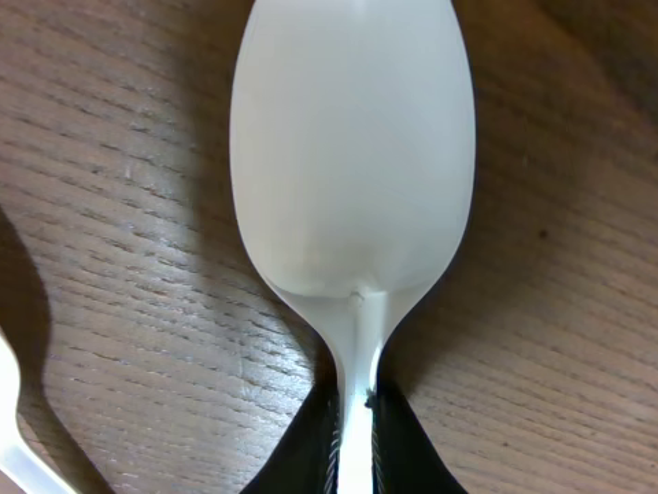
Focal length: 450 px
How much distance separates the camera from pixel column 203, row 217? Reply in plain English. The depth is 7.8 cm.
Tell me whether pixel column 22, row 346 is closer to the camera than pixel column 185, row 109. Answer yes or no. no
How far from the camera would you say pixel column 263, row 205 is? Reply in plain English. It's about 7.3 cm away.
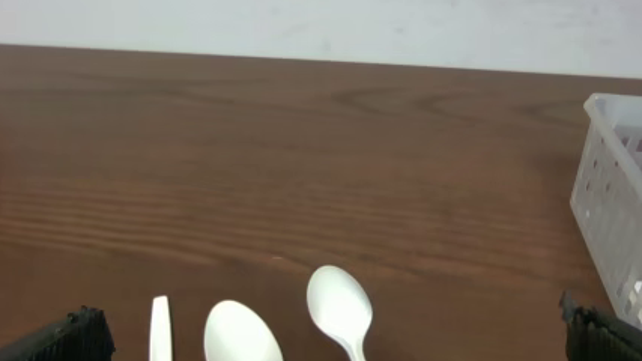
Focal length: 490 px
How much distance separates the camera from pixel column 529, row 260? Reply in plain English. The depth is 32.6 cm.
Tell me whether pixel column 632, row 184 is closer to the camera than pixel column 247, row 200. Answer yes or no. yes
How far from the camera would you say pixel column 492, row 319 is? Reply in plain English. It's about 28.8 cm away.
